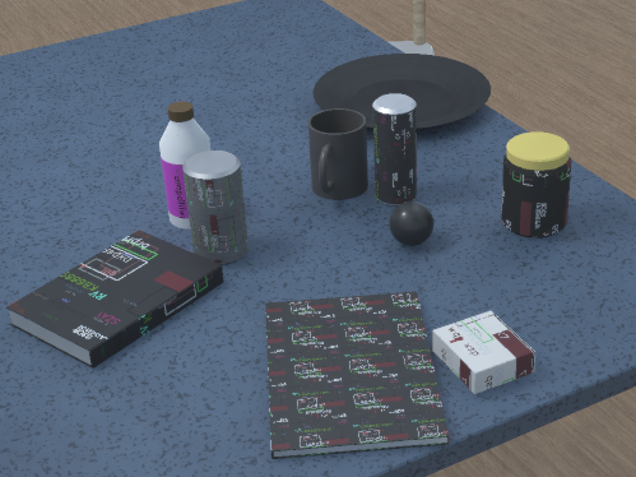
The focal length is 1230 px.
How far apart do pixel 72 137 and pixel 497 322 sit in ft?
2.482

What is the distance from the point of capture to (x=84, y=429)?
47.83 inches

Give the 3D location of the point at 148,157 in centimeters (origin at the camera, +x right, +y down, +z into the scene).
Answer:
(-23.2, -11.0, 170.0)

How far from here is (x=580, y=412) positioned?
95.75 inches

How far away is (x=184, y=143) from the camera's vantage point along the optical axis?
1.476 metres

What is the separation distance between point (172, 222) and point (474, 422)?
52.4cm

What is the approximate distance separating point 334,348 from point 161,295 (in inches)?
8.39

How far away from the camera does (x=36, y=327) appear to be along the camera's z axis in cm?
134.2

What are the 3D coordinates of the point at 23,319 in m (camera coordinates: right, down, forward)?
(-0.321, 0.088, 1.353)

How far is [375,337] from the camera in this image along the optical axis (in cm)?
130.1

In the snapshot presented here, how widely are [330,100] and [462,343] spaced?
636mm

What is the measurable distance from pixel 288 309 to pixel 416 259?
18.2 cm

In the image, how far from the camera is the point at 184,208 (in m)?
1.517

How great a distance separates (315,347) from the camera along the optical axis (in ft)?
4.238

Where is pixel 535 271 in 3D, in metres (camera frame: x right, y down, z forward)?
(0.252, 0.037, 1.412)

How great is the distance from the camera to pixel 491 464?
7.601 feet

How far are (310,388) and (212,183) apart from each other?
0.949 ft

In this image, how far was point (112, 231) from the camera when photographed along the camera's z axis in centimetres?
153.6
